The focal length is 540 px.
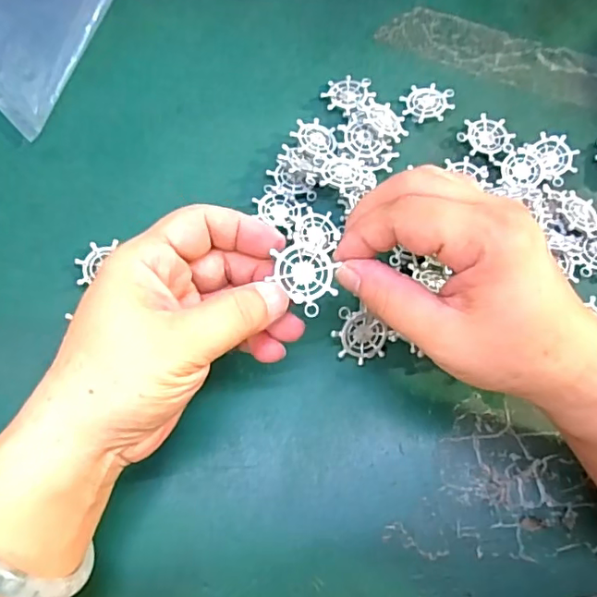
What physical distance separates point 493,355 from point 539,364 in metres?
0.017

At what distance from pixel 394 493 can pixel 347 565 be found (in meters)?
0.041

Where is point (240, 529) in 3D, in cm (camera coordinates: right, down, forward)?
(-2.8, 11.2, 26.3)

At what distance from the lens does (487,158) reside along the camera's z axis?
0.337m

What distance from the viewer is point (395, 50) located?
37.0 centimetres

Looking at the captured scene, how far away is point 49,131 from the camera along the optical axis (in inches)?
13.42

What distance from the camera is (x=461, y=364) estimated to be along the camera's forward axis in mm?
214

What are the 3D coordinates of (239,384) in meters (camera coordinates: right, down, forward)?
(-0.031, 0.046, 0.289)

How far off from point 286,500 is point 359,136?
8.36 inches

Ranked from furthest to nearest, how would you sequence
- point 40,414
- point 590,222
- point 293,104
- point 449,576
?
point 293,104, point 590,222, point 449,576, point 40,414

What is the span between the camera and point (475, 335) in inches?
8.15

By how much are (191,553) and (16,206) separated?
0.220m

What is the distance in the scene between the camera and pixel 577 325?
0.686ft

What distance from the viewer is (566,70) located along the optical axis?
367 mm

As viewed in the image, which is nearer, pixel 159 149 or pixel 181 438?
pixel 181 438

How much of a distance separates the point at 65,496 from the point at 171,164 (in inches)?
8.08

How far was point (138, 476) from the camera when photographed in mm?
265

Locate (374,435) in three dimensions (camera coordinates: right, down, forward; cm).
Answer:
(3.9, 7.1, 28.1)

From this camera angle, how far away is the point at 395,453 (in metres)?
0.278

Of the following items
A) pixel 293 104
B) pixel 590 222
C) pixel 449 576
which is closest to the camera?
pixel 449 576

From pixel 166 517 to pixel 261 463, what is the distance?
5.2 centimetres

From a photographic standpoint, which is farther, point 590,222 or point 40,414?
point 590,222

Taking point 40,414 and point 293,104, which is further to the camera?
point 293,104
